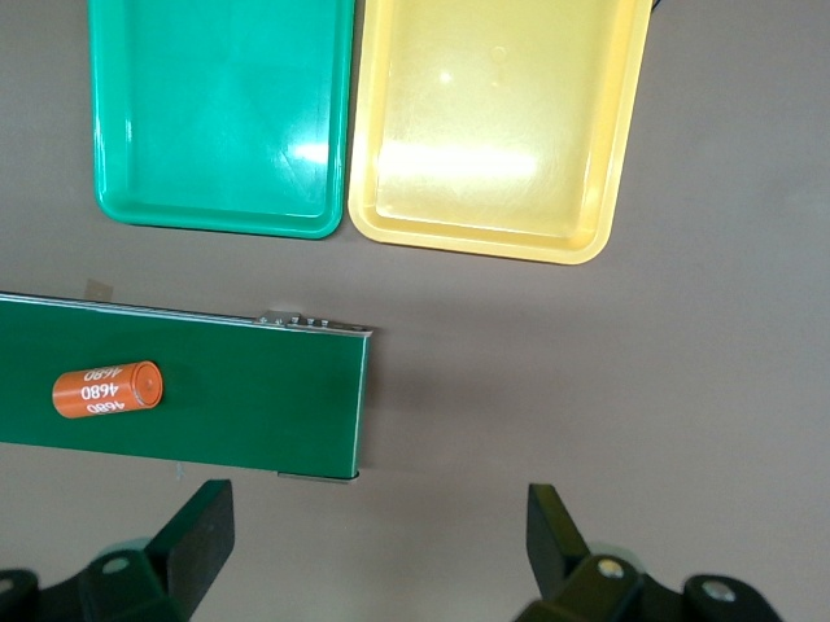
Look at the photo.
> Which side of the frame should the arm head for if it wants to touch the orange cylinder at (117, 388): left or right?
left
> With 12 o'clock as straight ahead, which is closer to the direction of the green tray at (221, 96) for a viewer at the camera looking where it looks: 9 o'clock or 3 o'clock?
9 o'clock
